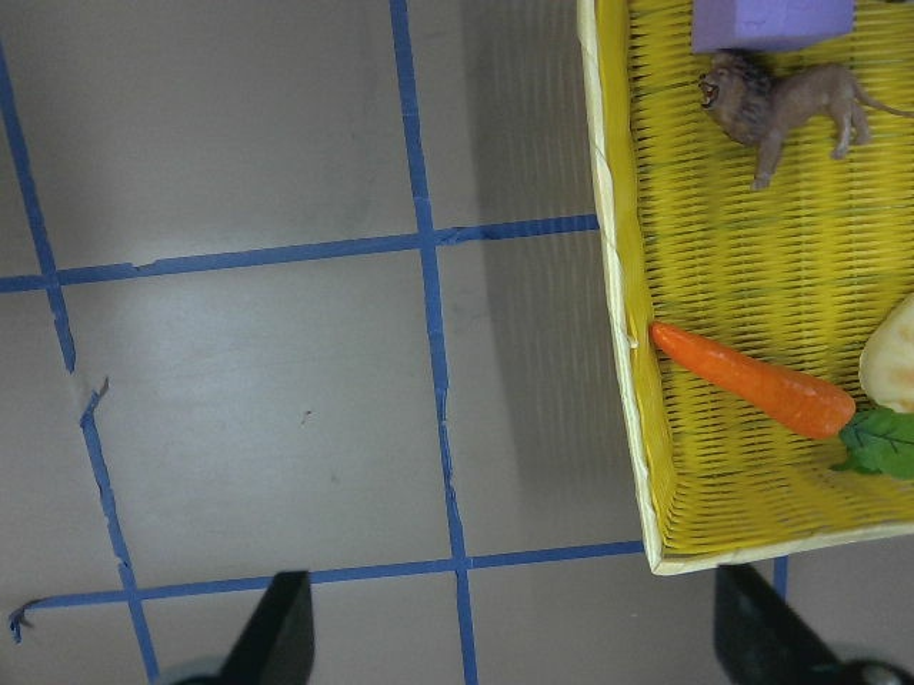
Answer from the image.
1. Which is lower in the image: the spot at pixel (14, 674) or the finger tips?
the spot at pixel (14, 674)
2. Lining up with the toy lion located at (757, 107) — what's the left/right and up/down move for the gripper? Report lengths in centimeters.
right by 15.1 cm; up by 16.7 cm
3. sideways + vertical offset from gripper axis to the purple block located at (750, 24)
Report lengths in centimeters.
right by 13.2 cm; up by 19.9 cm
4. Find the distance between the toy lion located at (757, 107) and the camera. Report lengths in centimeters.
~36.7 cm
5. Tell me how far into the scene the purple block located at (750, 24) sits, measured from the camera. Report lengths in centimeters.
~33.1 cm
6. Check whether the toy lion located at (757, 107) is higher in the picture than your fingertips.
yes
